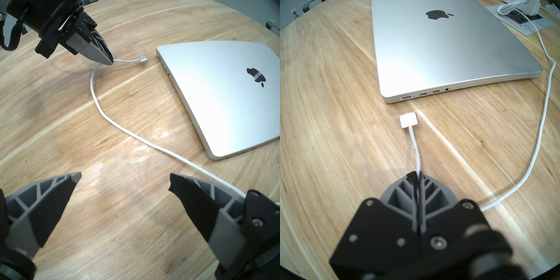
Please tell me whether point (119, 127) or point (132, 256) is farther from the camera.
point (119, 127)
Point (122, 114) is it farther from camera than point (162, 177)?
Yes.
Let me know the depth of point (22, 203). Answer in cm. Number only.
5.5
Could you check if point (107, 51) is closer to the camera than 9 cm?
No.
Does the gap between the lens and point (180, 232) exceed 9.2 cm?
Yes.
